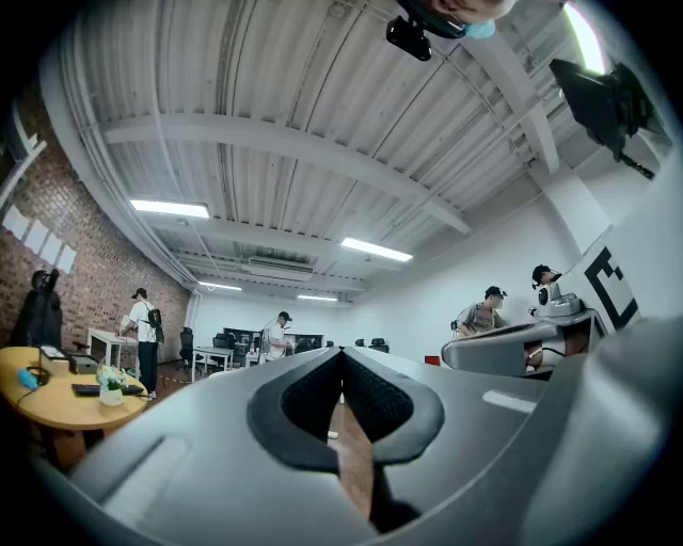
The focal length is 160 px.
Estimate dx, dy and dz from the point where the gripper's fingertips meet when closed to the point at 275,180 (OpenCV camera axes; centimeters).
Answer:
(-83.7, -118.0, 169.2)

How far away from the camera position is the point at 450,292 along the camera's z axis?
259.1cm

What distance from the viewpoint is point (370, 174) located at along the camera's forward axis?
148.5 centimetres

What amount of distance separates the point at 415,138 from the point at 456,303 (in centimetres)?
260.5

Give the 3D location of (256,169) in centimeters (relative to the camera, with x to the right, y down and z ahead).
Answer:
(-103.2, -122.7, 163.9)

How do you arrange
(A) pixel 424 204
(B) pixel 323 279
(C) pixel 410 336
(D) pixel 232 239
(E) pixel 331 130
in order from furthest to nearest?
(B) pixel 323 279
(C) pixel 410 336
(D) pixel 232 239
(A) pixel 424 204
(E) pixel 331 130

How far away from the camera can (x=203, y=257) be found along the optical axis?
3017 millimetres

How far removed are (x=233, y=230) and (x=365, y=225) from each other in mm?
2237

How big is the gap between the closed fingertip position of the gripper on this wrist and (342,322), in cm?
623.5

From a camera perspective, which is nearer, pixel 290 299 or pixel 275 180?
pixel 275 180

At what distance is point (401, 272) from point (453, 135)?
2.974 metres

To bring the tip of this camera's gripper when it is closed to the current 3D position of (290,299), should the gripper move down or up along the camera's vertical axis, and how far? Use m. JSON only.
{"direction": "down", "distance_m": 0.958}

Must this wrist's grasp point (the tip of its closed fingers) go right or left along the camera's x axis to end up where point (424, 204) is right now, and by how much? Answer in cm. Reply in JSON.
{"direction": "right", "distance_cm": 101.0}

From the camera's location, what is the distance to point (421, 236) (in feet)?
9.586

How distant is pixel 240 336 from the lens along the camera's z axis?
15.475 feet

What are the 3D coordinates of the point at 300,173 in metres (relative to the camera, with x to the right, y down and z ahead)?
(-0.499, -1.173, 1.754)

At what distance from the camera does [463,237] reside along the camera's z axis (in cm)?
235.1

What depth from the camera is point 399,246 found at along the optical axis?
3.292 m

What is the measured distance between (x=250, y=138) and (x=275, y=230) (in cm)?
172.4

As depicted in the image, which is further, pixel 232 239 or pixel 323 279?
pixel 323 279

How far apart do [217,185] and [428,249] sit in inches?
149.23

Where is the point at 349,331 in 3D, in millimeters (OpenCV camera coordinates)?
(297, 2313, 5814)

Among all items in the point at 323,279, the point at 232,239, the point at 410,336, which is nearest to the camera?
the point at 232,239

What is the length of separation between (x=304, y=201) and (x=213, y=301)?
4877 mm

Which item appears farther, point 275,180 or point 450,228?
point 450,228

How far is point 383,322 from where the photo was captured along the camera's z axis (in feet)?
13.592

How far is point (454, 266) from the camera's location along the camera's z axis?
102.44 inches
